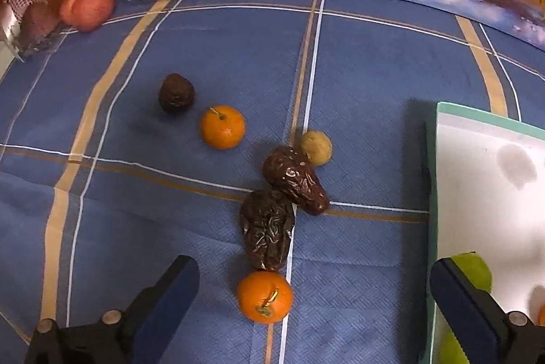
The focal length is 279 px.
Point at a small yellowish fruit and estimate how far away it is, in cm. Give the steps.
Location: (316, 149)
Endpoints: (306, 132), (327, 162)
Apparent size = √((327 − 306)² + (162 − 132)²) = 37 px
Physical size ≈ 2.7 cm
Distance = focal length × physical size ÷ apparent size = 279 × 2.7 ÷ 37 = 20.4 cm
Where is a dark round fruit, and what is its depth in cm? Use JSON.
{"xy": [175, 93], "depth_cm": 21.3}
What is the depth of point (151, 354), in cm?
6.1
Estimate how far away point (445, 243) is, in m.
0.198
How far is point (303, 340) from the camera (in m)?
0.170
